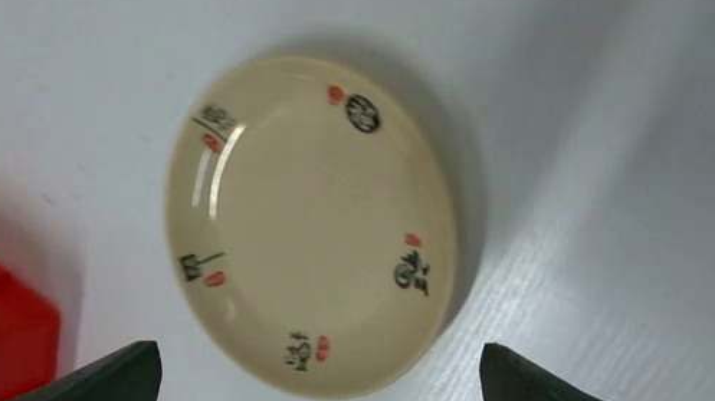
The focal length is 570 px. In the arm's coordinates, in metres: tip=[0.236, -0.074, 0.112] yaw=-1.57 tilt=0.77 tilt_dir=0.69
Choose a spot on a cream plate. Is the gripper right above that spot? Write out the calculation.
Cream plate: at (312, 216)
Where the gripper would land: (443, 277)
Offset right in the image ≈ -0.065 m
Offset up in the image ≈ 0.017 m
Image right, in the arm's axes = (cos(yaw), sin(yaw)) = (cos(-1.57), sin(-1.57)) = (0.001, -1.000)
Image up, in the arm's axes = (-sin(yaw), cos(yaw)) = (1.000, 0.001)
Move = offset right × image right + offset up × image up = -0.065 × (0.001, -1.000) + 0.017 × (1.000, 0.001) = (0.017, 0.065) m
New position = tip + move = (0.236, -0.074) + (0.017, 0.065) = (0.253, -0.009) m
Distance to move = √(0.017² + 0.065²) = 0.067 m
Lined up (within 0.02 m)? 0.067 ≥ 0.02, so no
